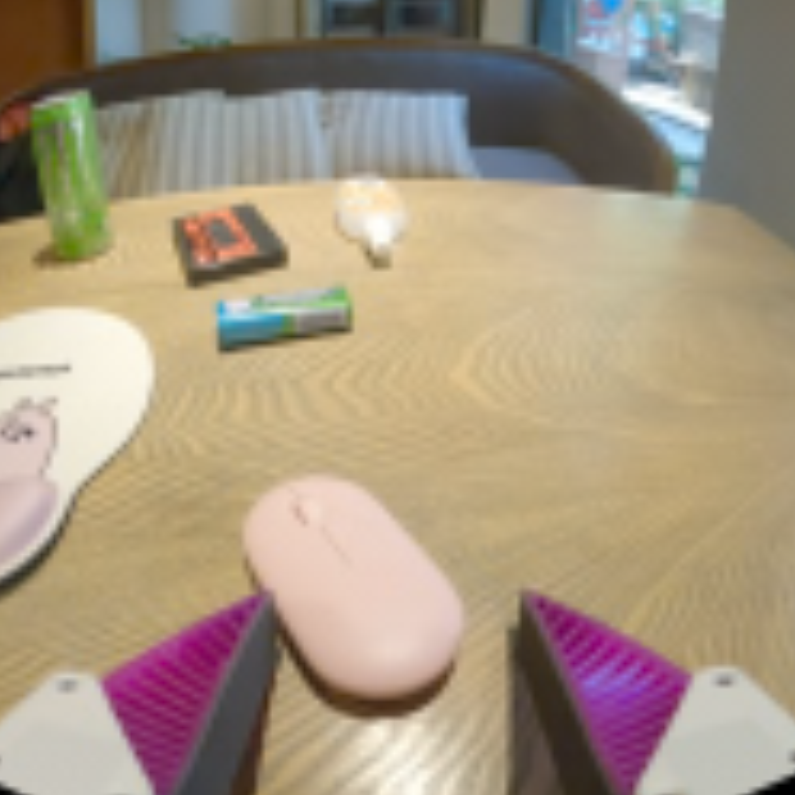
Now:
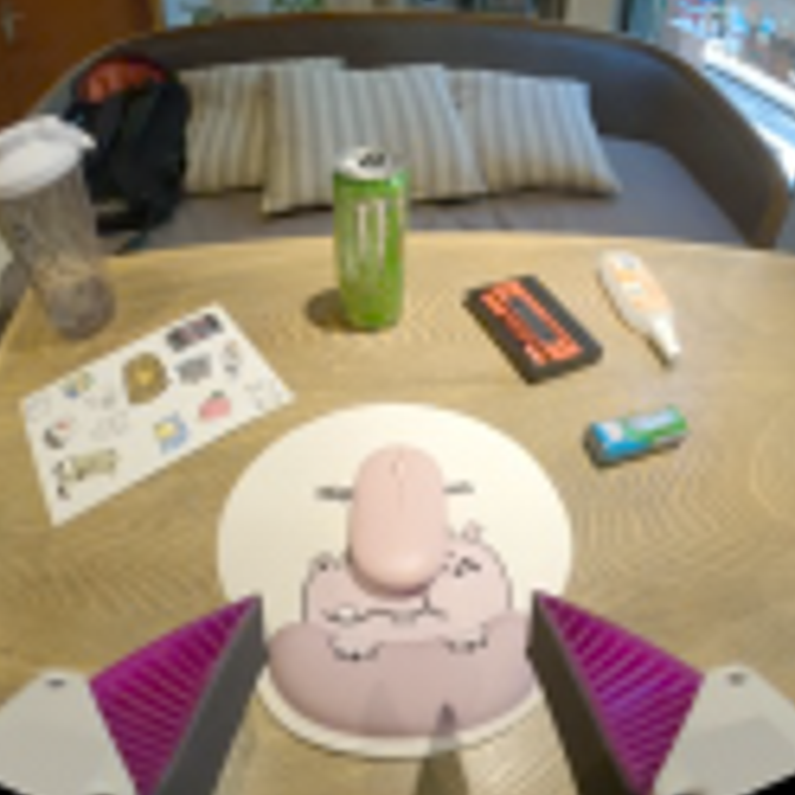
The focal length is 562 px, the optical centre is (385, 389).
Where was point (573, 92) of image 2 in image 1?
[447, 105]
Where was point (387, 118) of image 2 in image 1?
[249, 139]
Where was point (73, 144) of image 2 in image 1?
out of view
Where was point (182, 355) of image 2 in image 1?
out of view
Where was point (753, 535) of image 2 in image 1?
[434, 428]
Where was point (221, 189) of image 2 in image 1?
hidden
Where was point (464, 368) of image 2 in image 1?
[135, 279]
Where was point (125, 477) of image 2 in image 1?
out of view
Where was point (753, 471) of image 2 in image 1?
[464, 358]
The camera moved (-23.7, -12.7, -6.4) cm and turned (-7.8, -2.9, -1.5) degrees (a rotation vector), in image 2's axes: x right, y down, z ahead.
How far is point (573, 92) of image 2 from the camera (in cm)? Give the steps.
In image 1: (447, 105)
Lens distortion: too large to triangulate
Estimated depth ~ 120.8 cm
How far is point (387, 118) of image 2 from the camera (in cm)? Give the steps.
In image 1: (249, 139)
Lens distortion: too large to triangulate
Estimated depth ~ 112.3 cm
